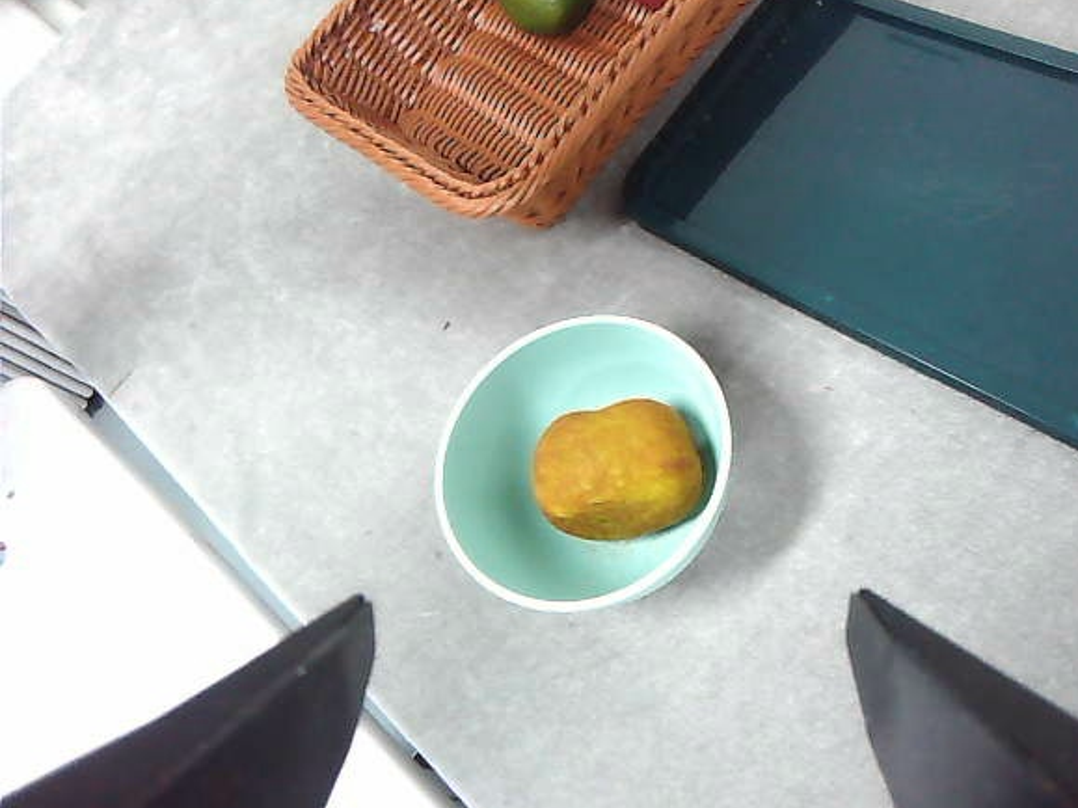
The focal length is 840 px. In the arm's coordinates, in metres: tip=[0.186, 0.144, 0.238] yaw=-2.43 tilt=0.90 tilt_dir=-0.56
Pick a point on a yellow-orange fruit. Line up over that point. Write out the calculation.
Yellow-orange fruit: pixel (615, 470)
Where the gripper would land: (813, 761)
Error right in the picture ≈ -0.057 m
Error up in the picture ≈ 0.099 m
Picture right, in the arm's axes = (cos(yaw), sin(yaw)) = (cos(-2.43), sin(-2.43)) = (-0.757, -0.653)
Picture up, in the arm's axes = (-sin(yaw), cos(yaw)) = (0.653, -0.757)
Move = error right * picture right + error up * picture up = -0.057 * (-0.757, -0.653) + 0.099 * (0.653, -0.757) = (0.108, -0.038) m
Goal = tip + move = (0.186, 0.144) + (0.108, -0.038) = (0.294, 0.106) m
Length of the move = sqrt(0.108^2 + (-0.038)^2) = 0.114 m
Already lined up (within 0.02 m)? 0.114 >= 0.02, so no
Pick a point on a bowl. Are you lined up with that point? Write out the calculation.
Bowl: pixel (488, 535)
Where the gripper would land: (813, 761)
Error right in the picture ≈ -0.109 m
Error up in the picture ≈ 0.078 m
Picture right, in the arm's axes = (cos(yaw), sin(yaw)) = (cos(-2.43), sin(-2.43)) = (-0.757, -0.653)
Picture up, in the arm's axes = (-sin(yaw), cos(yaw)) = (0.653, -0.757)
Move = error right * picture right + error up * picture up = -0.109 * (-0.757, -0.653) + 0.078 * (0.653, -0.757) = (0.133, 0.012) m
Goal = tip + move = (0.186, 0.144) + (0.133, 0.012) = (0.319, 0.156) m
Length of the move = sqrt(0.133^2 + 0.012^2) = 0.134 m
Lined up (within 0.02 m)? 0.134 >= 0.02, so no
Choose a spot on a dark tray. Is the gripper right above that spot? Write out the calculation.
Dark tray: pixel (931, 218)
Where the gripper would land: (813, 761)
Error right in the picture ≈ 0.075 m
Error up in the picture ≈ 0.218 m
Picture right, in the arm's axes = (cos(yaw), sin(yaw)) = (cos(-2.43), sin(-2.43)) = (-0.757, -0.653)
Picture up, in the arm's axes = (-sin(yaw), cos(yaw)) = (0.653, -0.757)
Move = error right * picture right + error up * picture up = 0.075 * (-0.757, -0.653) + 0.218 * (0.653, -0.757) = (0.086, -0.214) m
Goal = tip + move = (0.186, 0.144) + (0.086, -0.214) = (0.272, -0.070) m
Length of the move = sqrt(0.086^2 + (-0.214)^2) = 0.231 m
Lined up (within 0.02 m)? 0.231 >= 0.02, so no
